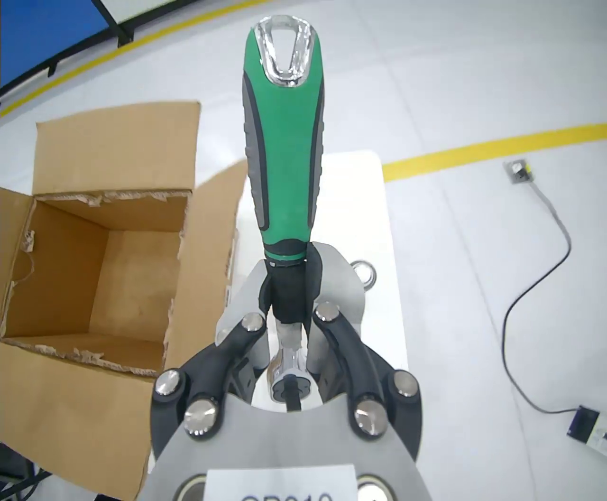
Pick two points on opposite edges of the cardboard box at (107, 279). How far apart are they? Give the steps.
True size ≈ 50.0 cm
Opposite edges: (77, 484), (134, 104)
Apparent size = √((134 − 77)² + (484 − 104)²) = 384 px
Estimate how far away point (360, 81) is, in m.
1.241
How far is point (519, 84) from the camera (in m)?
1.099
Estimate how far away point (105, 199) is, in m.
0.349
